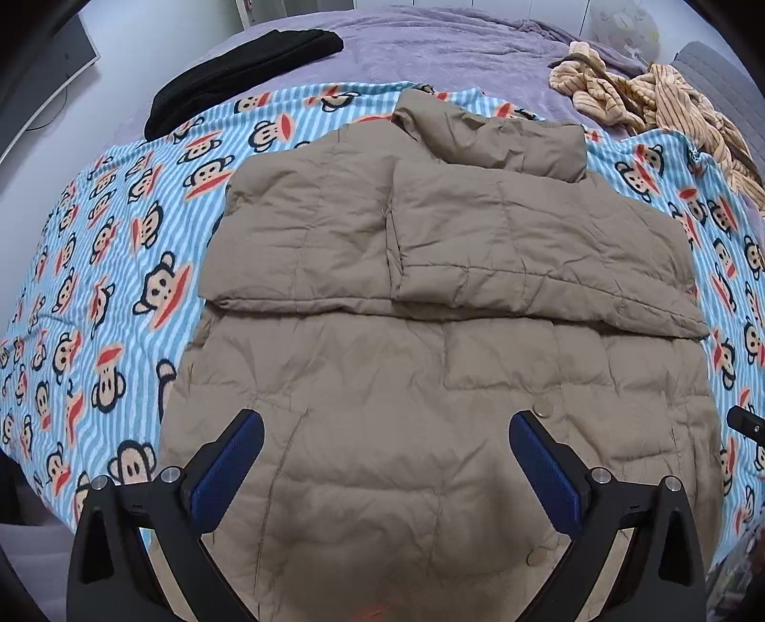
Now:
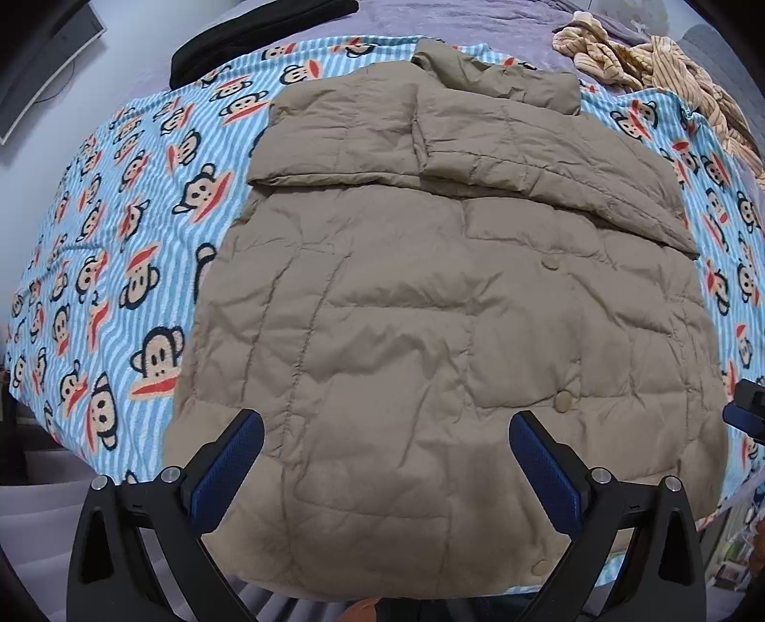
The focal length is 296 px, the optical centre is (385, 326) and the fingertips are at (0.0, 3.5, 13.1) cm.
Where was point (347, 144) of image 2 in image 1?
[305, 257]
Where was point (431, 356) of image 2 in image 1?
[395, 537]
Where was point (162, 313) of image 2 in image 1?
[132, 427]
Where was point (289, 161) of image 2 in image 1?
[239, 281]
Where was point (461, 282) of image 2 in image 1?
[431, 466]
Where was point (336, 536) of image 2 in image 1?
out of view
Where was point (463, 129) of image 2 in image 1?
[449, 224]
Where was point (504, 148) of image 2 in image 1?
[498, 251]
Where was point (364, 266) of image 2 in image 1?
[323, 434]
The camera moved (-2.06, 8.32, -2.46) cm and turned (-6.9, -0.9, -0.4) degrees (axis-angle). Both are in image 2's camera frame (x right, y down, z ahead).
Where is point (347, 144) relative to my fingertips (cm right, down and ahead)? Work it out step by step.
In image 1: (305, 257)
Lens distortion: too large to triangulate
Depth by eye ≈ 21.9 cm
Right of the camera ≈ -3.3 cm
Down from the camera ≈ -15.7 cm
Offset = (right, down, depth) - fingertips = (-3.3, -15.7, 21.9) - (0.0, 3.5, 13.1) = (-3.3, -19.2, 8.8) cm
Is that point where the fingertips would close? no
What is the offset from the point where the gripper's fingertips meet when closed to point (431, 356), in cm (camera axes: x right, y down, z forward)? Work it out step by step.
In image 1: (395, 537)
Lens distortion: too large to triangulate
Depth by eye ≈ 17.2 cm
Right of the camera = (x - centre x) × depth / focal length = (431 - 385) × 17.2 / 296 = 2.7 cm
Down from the camera = (y - centre y) × depth / focal length = (356 - 326) × 17.2 / 296 = 1.7 cm
Offset = (right, down, depth) - fingertips = (2.7, 1.7, 17.2) - (0.0, 3.5, 13.1) = (2.7, -1.8, 4.1) cm
Is that point where the fingertips would close? no
